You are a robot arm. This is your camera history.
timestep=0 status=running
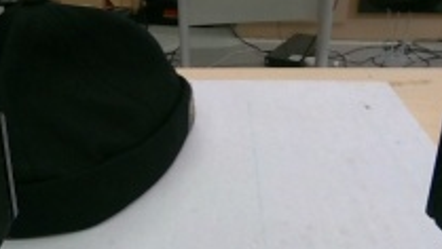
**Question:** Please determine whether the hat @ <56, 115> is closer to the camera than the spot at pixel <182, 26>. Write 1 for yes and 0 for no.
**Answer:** 1

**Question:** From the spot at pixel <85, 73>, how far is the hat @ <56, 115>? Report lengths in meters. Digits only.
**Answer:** 0.04

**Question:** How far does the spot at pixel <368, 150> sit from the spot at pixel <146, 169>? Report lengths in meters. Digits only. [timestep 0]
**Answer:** 0.15

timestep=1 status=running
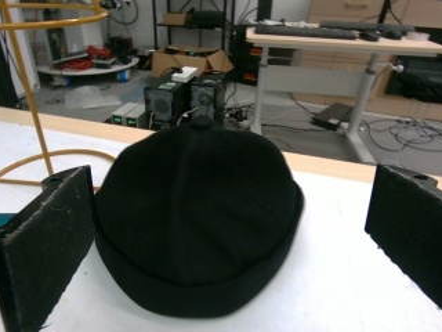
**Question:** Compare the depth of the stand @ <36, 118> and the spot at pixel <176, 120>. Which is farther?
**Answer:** spot at pixel <176, 120>

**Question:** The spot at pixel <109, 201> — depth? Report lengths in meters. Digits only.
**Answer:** 0.24

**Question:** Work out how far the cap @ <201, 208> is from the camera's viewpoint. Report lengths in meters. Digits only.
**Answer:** 0.22

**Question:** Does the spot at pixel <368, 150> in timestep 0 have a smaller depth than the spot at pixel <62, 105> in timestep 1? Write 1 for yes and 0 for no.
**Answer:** 1

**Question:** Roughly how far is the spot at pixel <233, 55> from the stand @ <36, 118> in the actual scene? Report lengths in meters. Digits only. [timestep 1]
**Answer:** 2.66

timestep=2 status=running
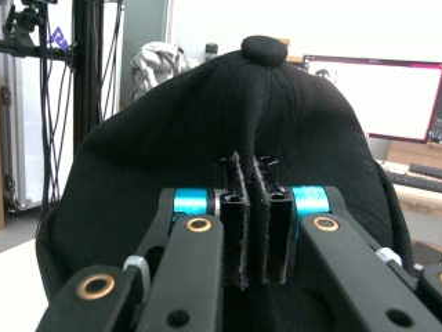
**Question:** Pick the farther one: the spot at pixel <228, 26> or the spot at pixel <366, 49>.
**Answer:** spot at pixel <228, 26>

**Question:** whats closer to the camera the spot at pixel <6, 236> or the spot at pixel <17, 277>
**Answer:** spot at pixel <17, 277>

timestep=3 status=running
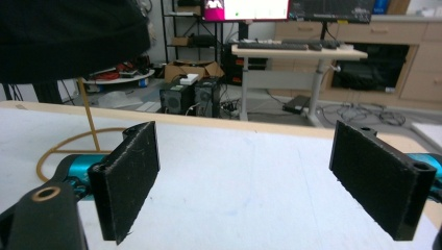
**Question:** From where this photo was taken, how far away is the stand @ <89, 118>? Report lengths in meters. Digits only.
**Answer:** 0.33

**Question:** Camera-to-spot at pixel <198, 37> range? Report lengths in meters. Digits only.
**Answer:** 3.03

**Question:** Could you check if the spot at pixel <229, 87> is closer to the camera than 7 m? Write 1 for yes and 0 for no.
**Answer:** 1

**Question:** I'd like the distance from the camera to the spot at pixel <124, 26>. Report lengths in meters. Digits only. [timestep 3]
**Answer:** 0.25

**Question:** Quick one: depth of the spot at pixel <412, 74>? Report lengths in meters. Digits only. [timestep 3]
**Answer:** 2.24

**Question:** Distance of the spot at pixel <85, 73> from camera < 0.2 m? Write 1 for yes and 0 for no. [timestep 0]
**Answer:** 0

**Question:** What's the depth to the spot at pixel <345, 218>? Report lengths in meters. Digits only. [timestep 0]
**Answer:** 0.26

